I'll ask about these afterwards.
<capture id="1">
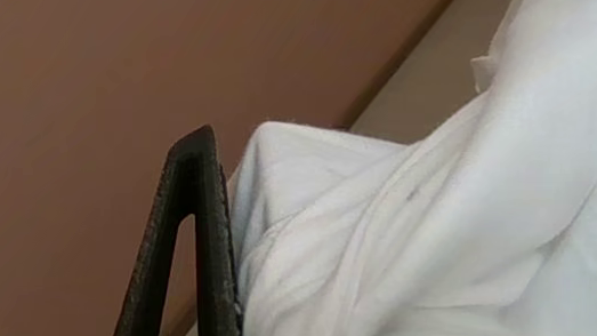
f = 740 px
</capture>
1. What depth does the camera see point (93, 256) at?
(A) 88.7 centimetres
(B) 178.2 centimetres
A
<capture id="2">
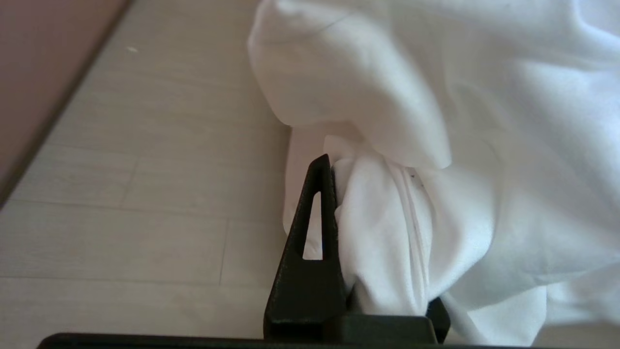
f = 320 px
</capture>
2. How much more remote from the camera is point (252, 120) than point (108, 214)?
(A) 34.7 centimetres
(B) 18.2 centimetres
A
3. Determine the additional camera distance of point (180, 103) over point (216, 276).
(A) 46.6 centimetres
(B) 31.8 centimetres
B
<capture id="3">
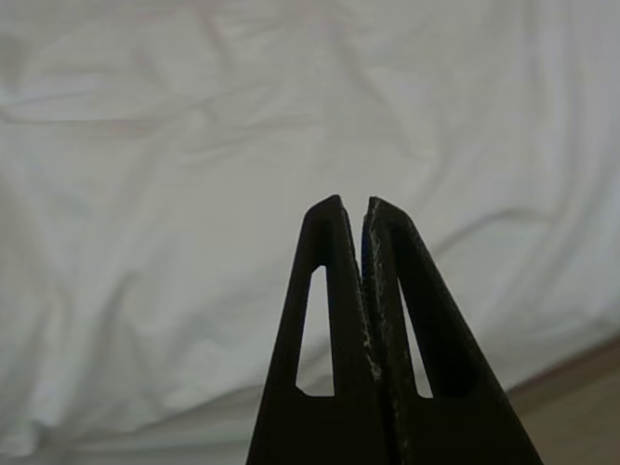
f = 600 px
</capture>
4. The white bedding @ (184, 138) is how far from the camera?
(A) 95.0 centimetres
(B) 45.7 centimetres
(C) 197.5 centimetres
B
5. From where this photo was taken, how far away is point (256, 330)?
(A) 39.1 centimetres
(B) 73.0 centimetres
A
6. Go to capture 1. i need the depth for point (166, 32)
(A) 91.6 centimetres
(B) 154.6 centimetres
A
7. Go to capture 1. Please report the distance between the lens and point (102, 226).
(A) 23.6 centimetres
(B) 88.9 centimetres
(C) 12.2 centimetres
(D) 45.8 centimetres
B
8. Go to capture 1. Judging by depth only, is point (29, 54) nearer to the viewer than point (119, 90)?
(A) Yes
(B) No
A
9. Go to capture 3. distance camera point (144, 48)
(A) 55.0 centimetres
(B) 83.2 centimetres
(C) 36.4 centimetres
A
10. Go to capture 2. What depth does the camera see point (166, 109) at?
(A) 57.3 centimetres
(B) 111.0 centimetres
B
